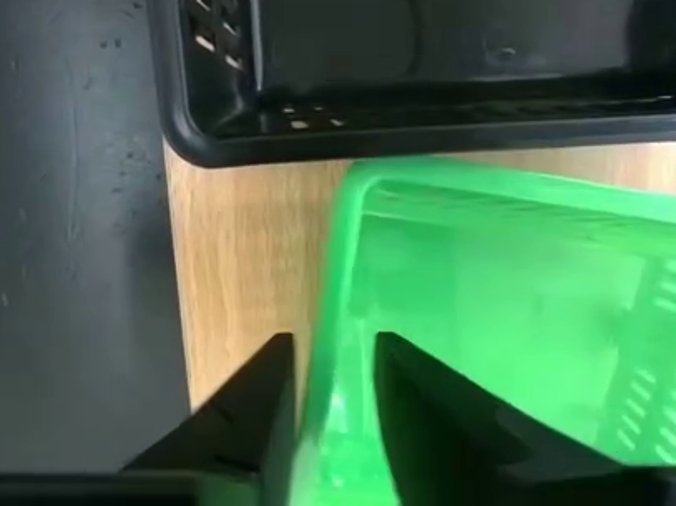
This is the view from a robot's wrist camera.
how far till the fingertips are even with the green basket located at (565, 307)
approximately 4.9 cm
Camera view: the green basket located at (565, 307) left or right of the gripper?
right
